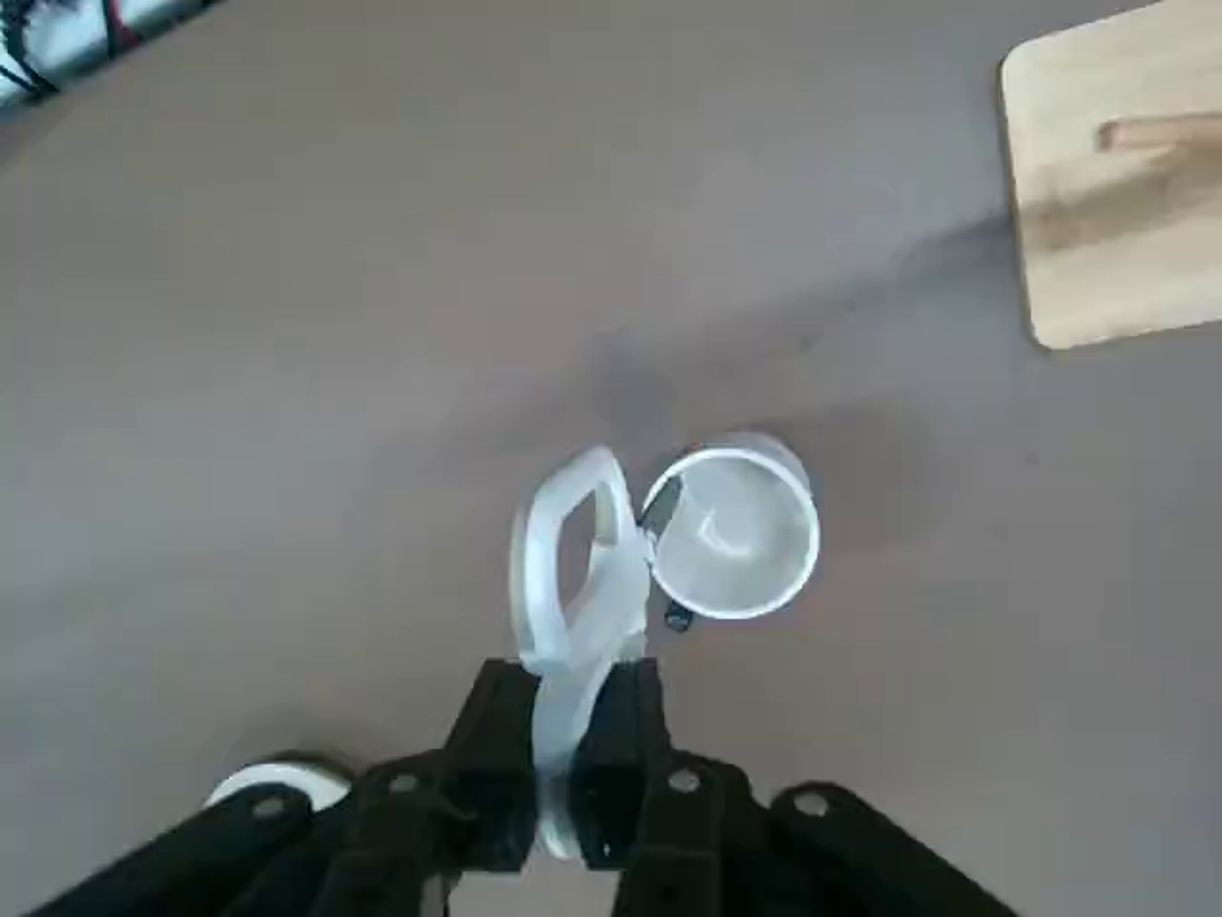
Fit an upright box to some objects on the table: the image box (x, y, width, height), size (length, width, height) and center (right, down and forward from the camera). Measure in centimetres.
- white round object: [645, 432, 176, 187], [9.8, 9.4, 8.3], [7.5, 3.3, 43.8] cm

